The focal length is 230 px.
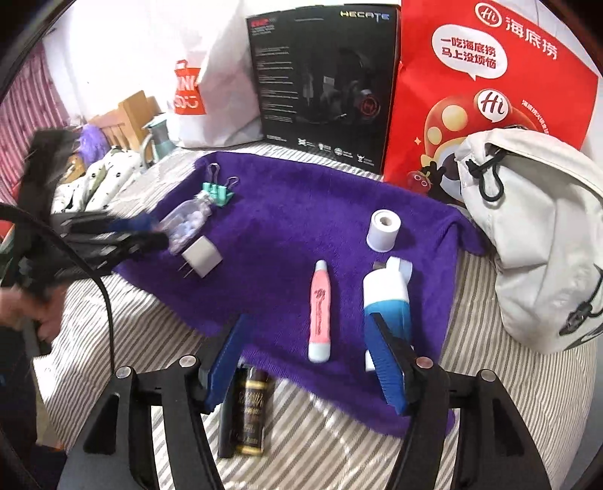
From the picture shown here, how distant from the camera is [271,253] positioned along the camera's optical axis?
0.752 ft

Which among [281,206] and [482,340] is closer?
[482,340]

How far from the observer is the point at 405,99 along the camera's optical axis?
189 millimetres

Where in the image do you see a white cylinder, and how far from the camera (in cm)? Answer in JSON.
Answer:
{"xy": [384, 229], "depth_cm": 20.0}

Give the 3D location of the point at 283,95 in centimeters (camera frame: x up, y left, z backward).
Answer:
(23.3, 3.4, -27.7)

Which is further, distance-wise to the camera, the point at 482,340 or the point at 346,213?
the point at 346,213

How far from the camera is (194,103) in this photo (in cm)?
27.4

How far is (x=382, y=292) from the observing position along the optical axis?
0.529 feet

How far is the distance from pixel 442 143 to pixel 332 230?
0.155m

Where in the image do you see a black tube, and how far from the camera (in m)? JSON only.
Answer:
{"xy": [249, 411], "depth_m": 0.142}

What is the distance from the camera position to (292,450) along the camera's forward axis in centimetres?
12.9

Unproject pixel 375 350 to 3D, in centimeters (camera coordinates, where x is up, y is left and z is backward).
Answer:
(-4.3, -3.1, -9.7)

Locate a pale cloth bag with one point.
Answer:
[539, 233]

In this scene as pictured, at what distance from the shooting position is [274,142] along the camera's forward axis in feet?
1.182

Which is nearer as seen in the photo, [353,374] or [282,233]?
[353,374]

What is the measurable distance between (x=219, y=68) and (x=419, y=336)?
0.404 metres

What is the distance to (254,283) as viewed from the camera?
8.34 inches

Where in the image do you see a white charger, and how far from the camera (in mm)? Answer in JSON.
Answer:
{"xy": [204, 258], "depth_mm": 205}

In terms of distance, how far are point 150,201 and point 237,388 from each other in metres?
0.328

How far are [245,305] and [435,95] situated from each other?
0.276 m

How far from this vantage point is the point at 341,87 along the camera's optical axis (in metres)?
0.227

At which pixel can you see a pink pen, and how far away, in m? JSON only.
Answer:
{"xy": [320, 309], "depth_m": 0.180}
